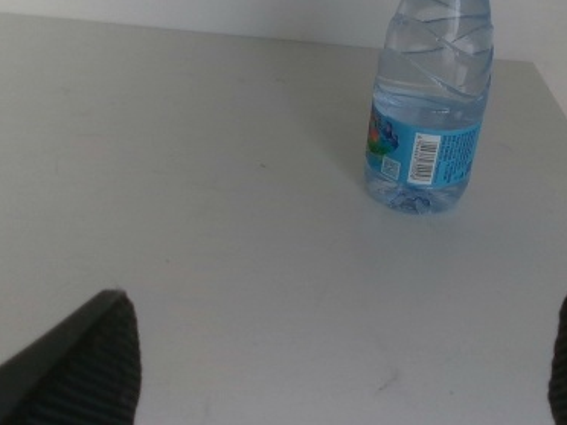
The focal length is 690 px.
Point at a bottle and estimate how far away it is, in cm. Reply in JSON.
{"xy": [438, 52], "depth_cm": 37.2}
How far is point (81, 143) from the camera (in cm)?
45.5
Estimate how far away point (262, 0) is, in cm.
62.1
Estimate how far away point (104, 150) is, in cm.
45.2
